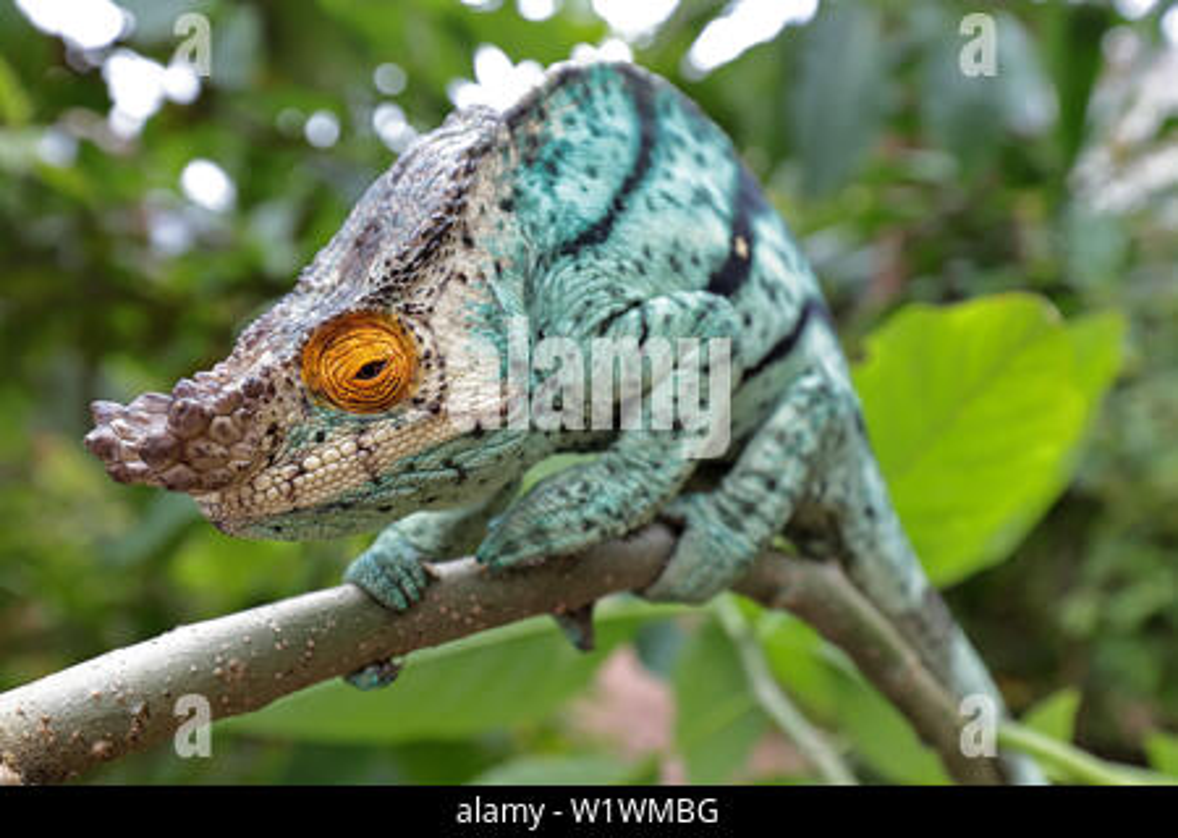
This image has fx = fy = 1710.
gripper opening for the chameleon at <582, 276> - 6.9 cm
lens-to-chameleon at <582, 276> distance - 24.2 cm
